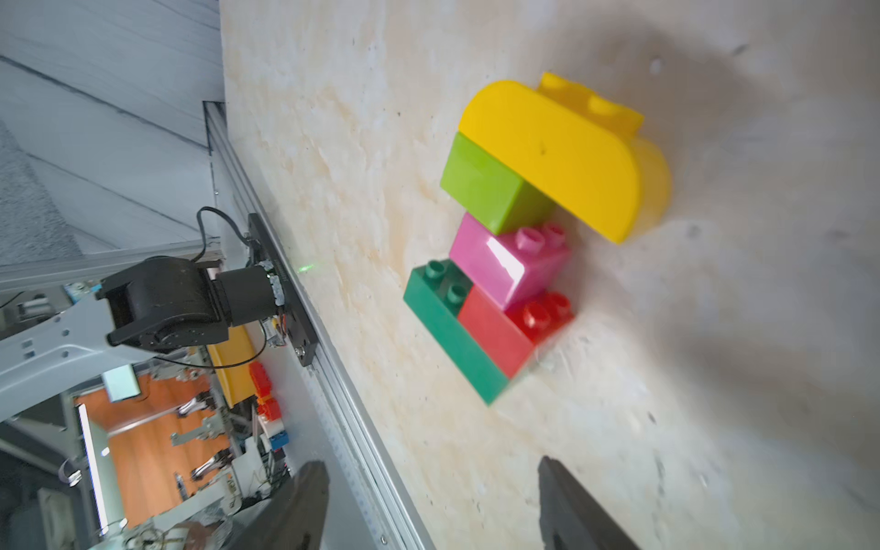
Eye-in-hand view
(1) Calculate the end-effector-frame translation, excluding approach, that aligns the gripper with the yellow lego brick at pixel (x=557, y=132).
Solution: 29 mm right, 87 mm up
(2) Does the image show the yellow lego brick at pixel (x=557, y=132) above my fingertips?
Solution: Yes
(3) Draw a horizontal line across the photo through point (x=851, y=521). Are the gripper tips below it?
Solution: No
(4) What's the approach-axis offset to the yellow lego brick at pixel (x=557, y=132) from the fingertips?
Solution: Approximately 20 mm
